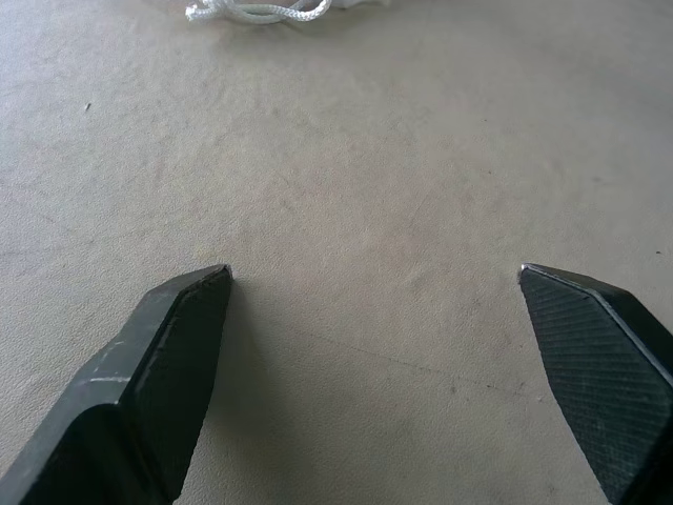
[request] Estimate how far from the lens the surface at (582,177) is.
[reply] 5.5 in
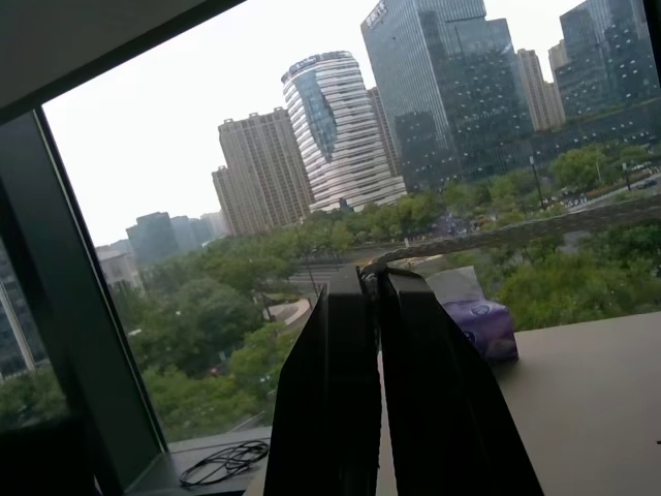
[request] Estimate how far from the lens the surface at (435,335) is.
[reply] 2.7 in
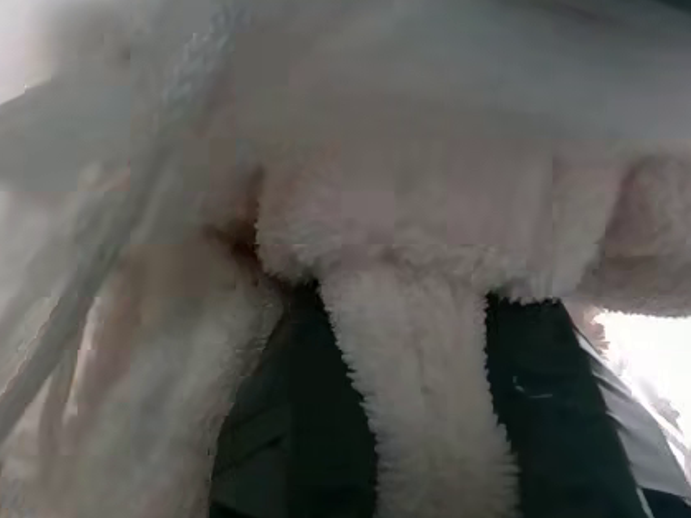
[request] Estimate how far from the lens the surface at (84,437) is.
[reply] 3.4 in
